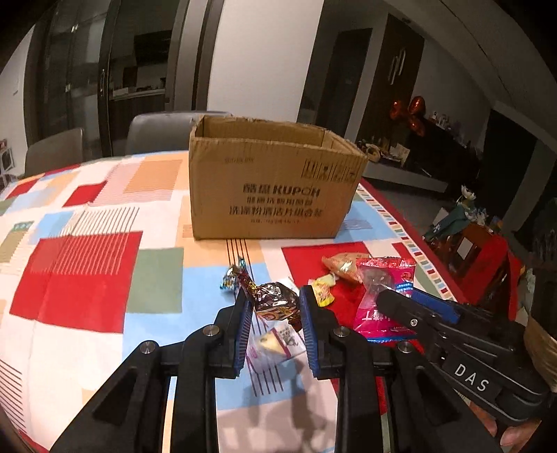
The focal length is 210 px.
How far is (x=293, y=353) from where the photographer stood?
195mm

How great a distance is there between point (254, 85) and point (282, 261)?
1.22 m

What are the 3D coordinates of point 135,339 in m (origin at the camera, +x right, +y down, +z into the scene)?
(-0.149, 0.109, 0.172)

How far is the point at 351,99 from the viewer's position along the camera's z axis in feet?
7.30

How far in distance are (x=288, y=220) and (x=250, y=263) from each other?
0.269ft

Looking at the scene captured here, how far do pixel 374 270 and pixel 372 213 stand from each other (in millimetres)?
333

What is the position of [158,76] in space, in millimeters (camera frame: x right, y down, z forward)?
(-1839, -2504, 2252)

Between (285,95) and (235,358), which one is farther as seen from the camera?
(285,95)

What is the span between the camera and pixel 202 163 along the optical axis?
0.727 ft

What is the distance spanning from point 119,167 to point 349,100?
9.162 ft

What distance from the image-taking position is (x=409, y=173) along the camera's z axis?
227.3 centimetres

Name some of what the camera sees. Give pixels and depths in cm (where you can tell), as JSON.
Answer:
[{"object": "cardboard box", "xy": [272, 185], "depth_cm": 26.1}, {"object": "counter", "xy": [87, 244]}, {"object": "dark foil candy", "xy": [277, 300], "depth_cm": 11.3}]

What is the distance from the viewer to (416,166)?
2431 mm

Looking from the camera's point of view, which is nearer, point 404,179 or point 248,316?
point 248,316

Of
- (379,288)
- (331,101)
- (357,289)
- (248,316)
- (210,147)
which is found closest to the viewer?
(248,316)

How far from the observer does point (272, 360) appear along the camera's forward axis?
0.19 metres

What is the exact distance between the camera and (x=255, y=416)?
14.5 cm

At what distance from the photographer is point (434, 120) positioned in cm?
205.0
